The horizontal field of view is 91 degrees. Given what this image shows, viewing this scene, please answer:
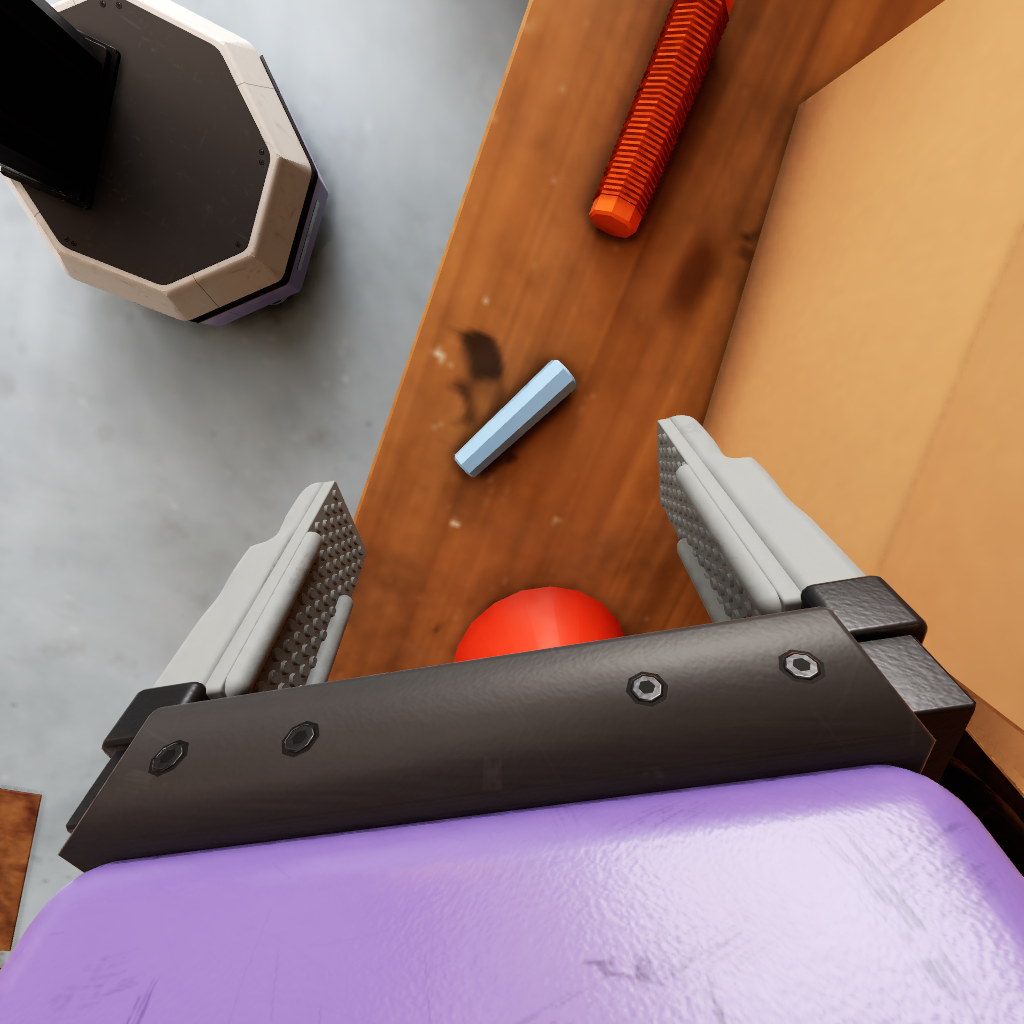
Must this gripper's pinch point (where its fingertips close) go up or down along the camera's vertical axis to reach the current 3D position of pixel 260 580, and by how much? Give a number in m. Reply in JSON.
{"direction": "down", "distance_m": 0.022}

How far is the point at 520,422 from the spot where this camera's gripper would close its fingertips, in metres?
0.17

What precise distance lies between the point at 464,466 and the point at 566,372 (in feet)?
0.28

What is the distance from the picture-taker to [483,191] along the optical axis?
0.965 ft

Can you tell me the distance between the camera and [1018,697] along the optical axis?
0.439 ft

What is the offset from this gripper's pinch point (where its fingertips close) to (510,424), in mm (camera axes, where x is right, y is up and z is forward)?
(2, 48, 160)

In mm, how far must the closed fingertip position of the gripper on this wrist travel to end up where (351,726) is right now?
98

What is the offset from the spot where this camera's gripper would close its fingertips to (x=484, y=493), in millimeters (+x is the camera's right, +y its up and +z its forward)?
(-16, 6, 191)

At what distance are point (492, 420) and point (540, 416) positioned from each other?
31 millimetres

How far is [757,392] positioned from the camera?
30.1 centimetres

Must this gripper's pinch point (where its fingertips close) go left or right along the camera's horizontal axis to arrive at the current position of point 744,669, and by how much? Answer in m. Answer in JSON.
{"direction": "right", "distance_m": 0.031}

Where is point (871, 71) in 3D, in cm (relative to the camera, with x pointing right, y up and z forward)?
(18.2, 22.3, 25.4)

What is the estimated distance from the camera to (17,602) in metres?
1.25

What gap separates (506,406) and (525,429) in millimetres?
19

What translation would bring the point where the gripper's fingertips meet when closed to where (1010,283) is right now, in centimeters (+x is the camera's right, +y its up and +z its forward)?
(17.4, 7.2, 1.8)

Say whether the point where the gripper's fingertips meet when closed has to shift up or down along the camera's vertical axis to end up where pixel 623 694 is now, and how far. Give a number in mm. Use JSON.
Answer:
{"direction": "down", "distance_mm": 28}

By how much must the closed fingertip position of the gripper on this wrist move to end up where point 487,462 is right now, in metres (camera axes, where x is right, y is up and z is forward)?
(-0.013, 0.025, 0.169)

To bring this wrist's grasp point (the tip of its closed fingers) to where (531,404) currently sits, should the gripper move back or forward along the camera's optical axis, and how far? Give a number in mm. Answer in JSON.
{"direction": "forward", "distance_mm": 158}

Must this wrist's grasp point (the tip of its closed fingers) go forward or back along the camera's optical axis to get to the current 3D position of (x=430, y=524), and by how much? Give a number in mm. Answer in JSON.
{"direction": "forward", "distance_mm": 191}

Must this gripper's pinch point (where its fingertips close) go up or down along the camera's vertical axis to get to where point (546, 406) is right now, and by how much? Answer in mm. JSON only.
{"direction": "up", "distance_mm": 60}
